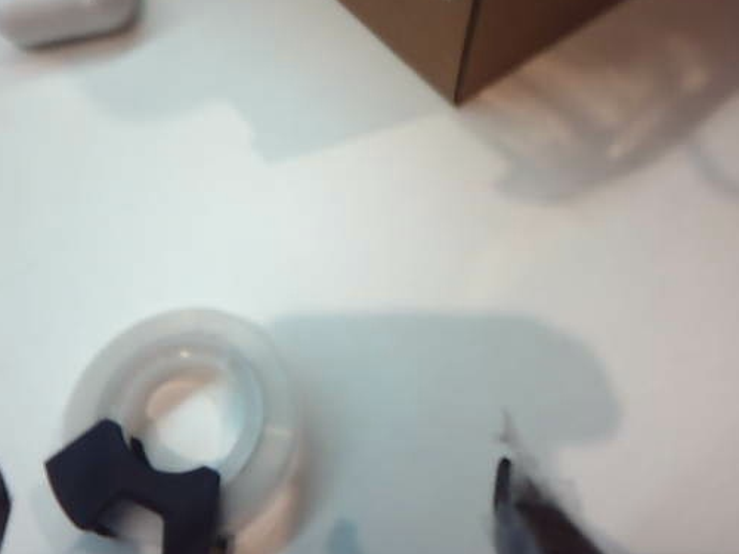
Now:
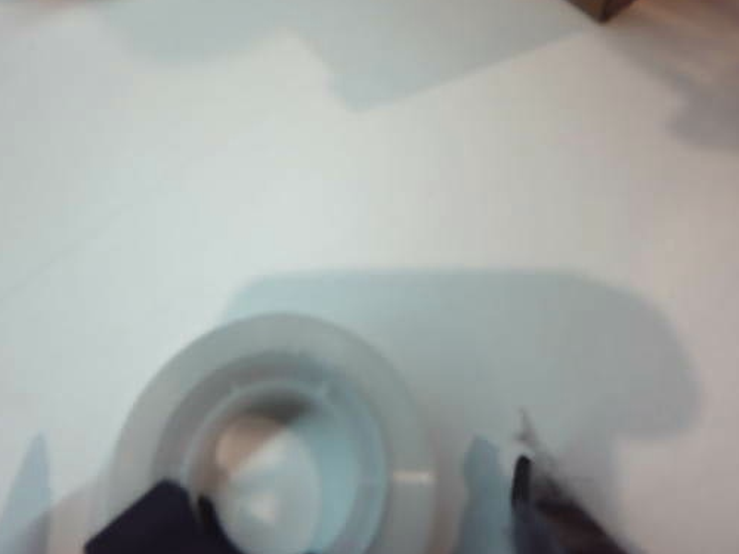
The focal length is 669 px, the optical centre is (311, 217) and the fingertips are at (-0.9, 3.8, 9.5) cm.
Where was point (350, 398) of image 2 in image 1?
[243, 368]
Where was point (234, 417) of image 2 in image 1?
[161, 380]
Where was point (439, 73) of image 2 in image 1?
[334, 137]
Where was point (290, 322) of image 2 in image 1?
[205, 314]
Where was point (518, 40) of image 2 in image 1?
[394, 114]
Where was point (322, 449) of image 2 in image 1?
[223, 404]
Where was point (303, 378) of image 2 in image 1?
[211, 353]
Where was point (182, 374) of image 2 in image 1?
[122, 347]
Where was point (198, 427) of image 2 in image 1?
[132, 384]
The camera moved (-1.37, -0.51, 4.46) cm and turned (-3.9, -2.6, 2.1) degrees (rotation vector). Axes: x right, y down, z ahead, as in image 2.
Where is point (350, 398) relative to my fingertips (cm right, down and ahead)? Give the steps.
Same point in image 1: (243, 368)
Lens distortion: small
Without the rotation = (243, 368) rotated by (3.9, 2.6, -2.1) degrees = (279, 322)
Shift in y = 322 - 398 = -76 px
Pixels from centre = 322 - 217 = 105 px
Depth = (focal length × move down - pixels from centre × move ahead) / shift = (669 × (-0.51) - 105 × 4.46) / (-76) = (-341.19 - 468.3) / (-76) = -809.49 / (-76) = 10.7 cm
Right of the camera = (x - centre x) × depth / focal length = (350 - 311) × 10.7 / 669 = 0.6 cm
Down from the camera = (y - centre y) × depth / focal length = (398 - 217) × 10.7 / 669 = 2.9 cm
Offset = (right, down, depth) - fingertips = (0.6, 2.9, 10.7) - (-0.9, 3.8, 9.5) = (1.5, -0.9, 1.2) cm
Between the fingers? maybe
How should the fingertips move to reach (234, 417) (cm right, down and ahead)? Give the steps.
Same point in image 1: (161, 380)
Lens distortion: small
Without the rotation = (161, 380) rotated by (3.9, 2.6, -2.1) degrees = (200, 336)
Shift in y = 336 - 417 = -81 px
Pixels from centre = 336 - 217 = 119 px
Depth = (focal length × move down - pixels from centre × move ahead) / shift = (669 × (-0.51) - 119 × 4.46) / (-81) = (-341.19 - 530.74) / (-81) = -871.93 / (-81) = 10.8 cm
Right of the camera = (x - centre x) × depth / focal length = (234 - 311) × 10.8 / 669 = -1.2 cm
Down from the camera = (y - centre y) × depth / focal length = (417 - 217) × 10.8 / 669 = 3.2 cm
Offset = (right, down, depth) - fingertips = (-1.2, 3.2, 10.8) - (-0.9, 3.8, 9.5) = (-0.3, -0.6, 1.3) cm
Between the fingers? maybe
